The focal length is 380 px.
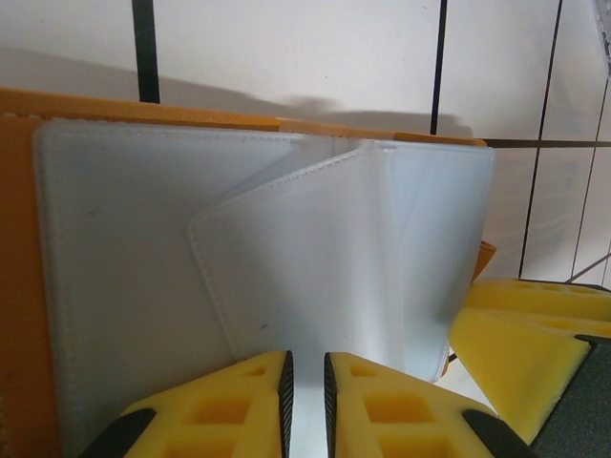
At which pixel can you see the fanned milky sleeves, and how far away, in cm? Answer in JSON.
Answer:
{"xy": [287, 239], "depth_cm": 8.5}

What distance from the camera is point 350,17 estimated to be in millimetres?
102

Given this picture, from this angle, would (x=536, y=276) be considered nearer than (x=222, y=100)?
No

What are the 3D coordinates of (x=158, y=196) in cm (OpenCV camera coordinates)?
(-2.5, -0.6, 6.5)

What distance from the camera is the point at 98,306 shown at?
62 millimetres

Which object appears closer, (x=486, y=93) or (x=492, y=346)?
(x=492, y=346)

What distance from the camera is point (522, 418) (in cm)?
10.9

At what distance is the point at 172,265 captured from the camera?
0.069 m

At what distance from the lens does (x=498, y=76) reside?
0.519ft

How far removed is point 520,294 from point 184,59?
0.146 m

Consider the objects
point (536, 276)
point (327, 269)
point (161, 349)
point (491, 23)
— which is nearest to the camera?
point (161, 349)

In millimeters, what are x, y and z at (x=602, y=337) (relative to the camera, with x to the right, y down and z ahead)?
(84, 30, 105)

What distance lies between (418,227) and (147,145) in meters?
0.082

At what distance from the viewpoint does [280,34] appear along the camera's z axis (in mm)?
90

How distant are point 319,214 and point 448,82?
84mm

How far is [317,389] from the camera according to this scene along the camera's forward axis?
101 millimetres

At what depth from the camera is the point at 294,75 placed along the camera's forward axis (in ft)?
0.310
